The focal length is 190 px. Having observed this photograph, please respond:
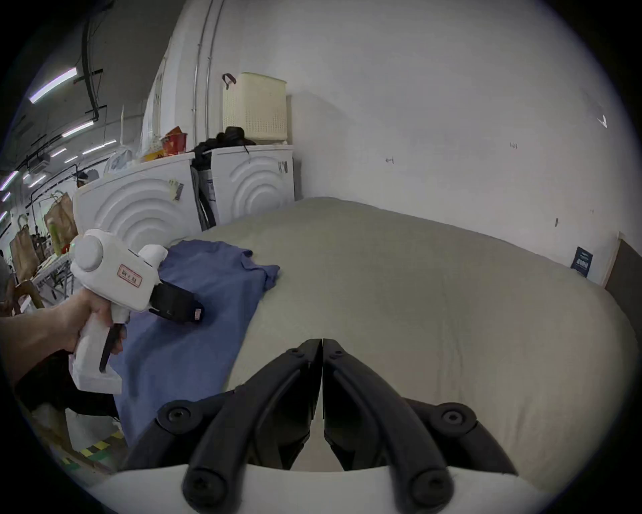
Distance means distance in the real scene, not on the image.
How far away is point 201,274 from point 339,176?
972mm

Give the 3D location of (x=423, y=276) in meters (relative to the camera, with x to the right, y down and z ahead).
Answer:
(0.231, 0.042, 0.387)

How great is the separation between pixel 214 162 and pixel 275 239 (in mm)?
521

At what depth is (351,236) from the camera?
23.22 inches

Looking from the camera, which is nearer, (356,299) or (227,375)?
(227,375)

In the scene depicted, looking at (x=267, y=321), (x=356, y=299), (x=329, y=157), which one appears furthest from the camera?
(x=329, y=157)

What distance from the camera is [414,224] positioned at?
2.413ft

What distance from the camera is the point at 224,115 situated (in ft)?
2.847

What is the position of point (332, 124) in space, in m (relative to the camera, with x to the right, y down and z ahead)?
(0.069, -0.807, 0.974)

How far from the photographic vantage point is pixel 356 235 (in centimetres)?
60.2

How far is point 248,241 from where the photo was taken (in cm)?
56.5

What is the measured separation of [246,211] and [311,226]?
0.466 m

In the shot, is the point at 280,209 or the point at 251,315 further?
the point at 280,209

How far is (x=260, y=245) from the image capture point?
53.5 centimetres

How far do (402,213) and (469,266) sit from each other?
602mm

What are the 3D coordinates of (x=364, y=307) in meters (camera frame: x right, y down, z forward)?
(0.075, 0.085, 0.314)

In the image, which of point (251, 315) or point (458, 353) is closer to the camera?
point (458, 353)

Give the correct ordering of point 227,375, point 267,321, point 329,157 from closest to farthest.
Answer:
point 227,375 < point 267,321 < point 329,157

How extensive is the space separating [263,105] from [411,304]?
1.245 m

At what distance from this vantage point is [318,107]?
0.967 m

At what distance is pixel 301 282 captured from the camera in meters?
0.381

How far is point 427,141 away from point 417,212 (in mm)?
374

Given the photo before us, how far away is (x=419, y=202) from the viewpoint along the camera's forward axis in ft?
2.872
